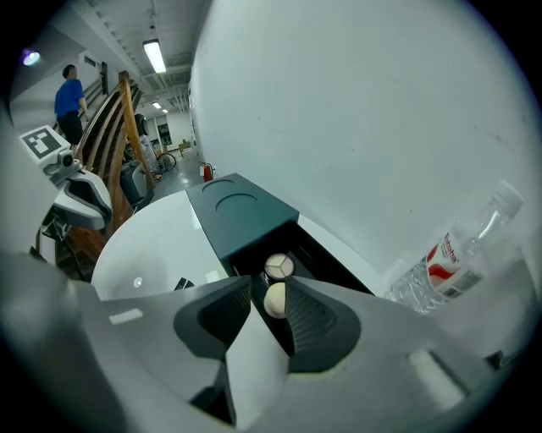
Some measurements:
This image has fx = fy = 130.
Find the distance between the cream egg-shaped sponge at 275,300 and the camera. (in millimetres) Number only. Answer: 131
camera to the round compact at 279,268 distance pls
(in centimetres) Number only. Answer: 19
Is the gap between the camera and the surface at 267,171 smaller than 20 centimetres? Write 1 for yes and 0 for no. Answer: 0
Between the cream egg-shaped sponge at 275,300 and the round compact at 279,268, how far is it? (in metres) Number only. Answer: 0.06
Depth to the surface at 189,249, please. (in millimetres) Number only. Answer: 238
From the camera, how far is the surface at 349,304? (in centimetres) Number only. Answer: 6
